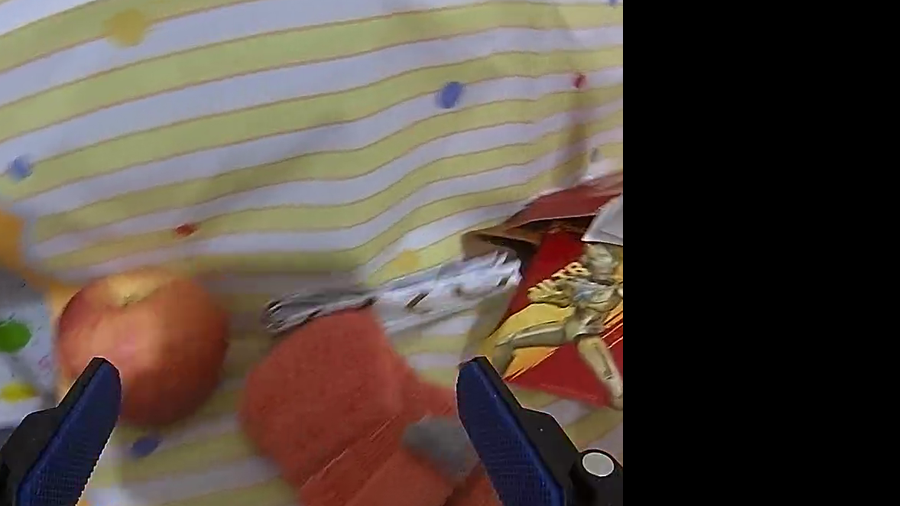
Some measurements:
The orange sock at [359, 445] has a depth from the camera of sixteen centimetres.
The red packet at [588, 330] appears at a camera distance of eighteen centimetres.
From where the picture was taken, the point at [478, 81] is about twenty centimetres away.
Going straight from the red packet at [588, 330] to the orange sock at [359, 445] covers eleven centimetres.
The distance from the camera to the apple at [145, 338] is eighteen centimetres.
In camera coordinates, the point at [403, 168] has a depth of twenty-two centimetres.
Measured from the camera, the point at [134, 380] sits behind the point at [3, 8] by five centimetres.
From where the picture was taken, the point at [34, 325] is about thirty-eight centimetres away.
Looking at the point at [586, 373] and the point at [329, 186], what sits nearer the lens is the point at [586, 373].
